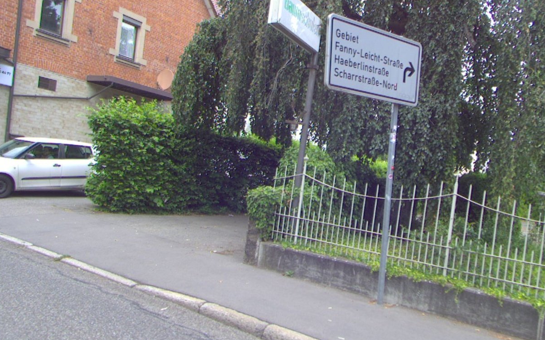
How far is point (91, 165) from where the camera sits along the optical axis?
13025 millimetres

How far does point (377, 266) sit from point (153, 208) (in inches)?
281

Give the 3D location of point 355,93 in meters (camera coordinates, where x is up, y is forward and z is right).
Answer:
(0.80, 4.84, 0.91)

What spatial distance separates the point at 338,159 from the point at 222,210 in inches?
194

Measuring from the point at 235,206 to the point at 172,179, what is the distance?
2.60m

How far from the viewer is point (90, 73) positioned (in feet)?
57.8

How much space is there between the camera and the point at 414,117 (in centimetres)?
864

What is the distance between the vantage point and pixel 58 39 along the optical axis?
16.5m

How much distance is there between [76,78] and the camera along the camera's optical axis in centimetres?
1719

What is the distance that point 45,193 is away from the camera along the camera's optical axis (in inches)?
515

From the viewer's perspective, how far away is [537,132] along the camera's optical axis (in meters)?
6.02

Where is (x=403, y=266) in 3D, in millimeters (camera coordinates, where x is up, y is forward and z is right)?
(-1369, 6389, 1929)

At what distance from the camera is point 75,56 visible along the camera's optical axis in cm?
1710

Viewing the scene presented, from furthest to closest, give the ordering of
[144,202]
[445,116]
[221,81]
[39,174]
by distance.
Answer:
[39,174] > [144,202] > [221,81] > [445,116]

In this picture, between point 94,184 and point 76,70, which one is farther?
point 76,70

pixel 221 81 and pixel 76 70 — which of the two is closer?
pixel 221 81

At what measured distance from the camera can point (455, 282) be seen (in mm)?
5241

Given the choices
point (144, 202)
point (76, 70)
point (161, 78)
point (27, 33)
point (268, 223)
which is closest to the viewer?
point (268, 223)

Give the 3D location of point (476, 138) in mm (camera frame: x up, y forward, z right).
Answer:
(872, 12169, 5782)

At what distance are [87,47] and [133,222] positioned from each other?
33.5ft

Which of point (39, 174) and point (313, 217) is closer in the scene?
point (313, 217)

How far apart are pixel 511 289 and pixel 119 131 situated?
8.63 meters

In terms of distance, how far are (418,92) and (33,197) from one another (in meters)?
10.5
